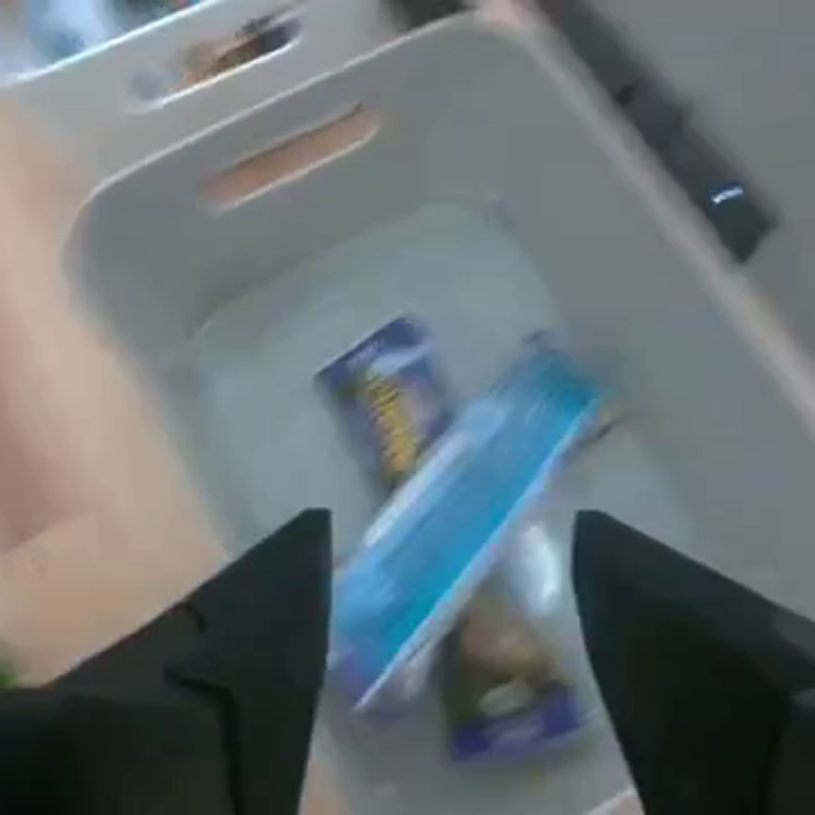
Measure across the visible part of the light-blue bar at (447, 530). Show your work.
Physical span ≈ 12.9 cm
Endpoints: (334, 685), (573, 361)
Span in pixels = √((573 − 334)² + (685 − 361)²) = 403 px
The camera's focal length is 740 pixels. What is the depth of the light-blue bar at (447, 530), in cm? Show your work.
Distance = focal length × physical span ÷ span in pixels = 740 × 12.9 ÷ 403 = 23.7 cm
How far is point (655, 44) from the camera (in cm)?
31.0
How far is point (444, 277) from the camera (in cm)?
27.0
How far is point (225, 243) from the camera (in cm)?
23.3
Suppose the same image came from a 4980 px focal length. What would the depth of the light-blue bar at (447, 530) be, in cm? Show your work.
Distance = focal length × physical span ÷ span in pixels = 4980 × 12.9 ÷ 403 = 159.4 cm
